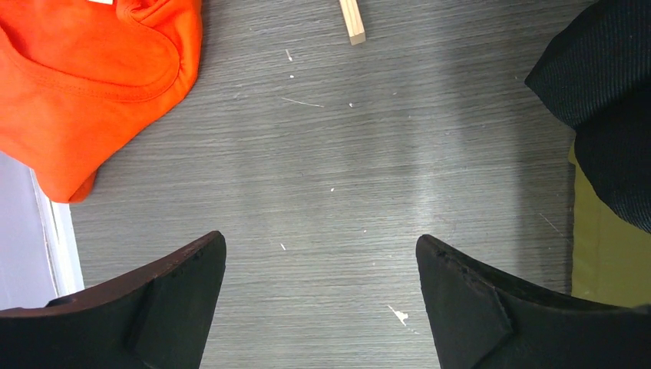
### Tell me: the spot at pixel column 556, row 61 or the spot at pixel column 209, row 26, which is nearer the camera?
The spot at pixel column 556, row 61

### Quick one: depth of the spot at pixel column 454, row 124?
About 0.267 meters

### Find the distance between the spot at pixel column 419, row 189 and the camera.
About 0.278 meters

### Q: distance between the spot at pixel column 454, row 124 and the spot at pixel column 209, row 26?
About 0.224 meters

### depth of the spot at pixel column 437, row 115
About 0.268 meters

